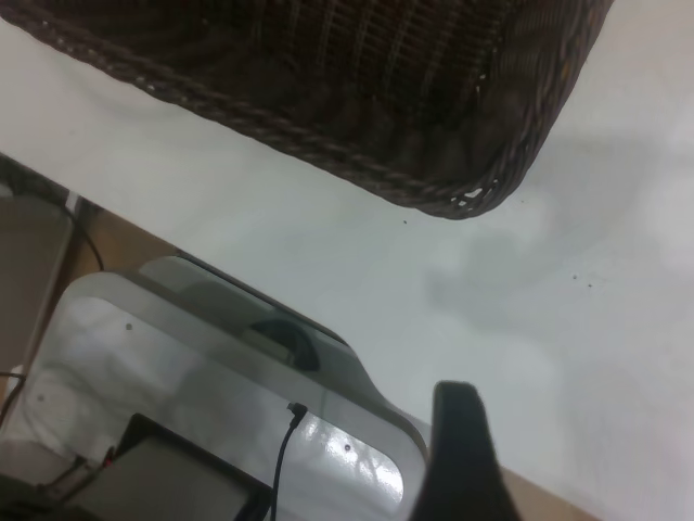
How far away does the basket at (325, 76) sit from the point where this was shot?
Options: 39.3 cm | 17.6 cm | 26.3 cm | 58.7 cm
39.3 cm
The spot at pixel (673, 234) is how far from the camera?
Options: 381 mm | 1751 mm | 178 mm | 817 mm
381 mm
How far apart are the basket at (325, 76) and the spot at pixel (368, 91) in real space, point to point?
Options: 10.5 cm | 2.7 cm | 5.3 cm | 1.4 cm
2.7 cm
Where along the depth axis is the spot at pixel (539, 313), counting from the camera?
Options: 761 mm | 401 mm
401 mm
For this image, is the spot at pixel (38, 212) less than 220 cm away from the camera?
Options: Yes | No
Yes
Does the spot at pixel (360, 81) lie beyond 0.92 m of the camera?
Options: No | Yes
No
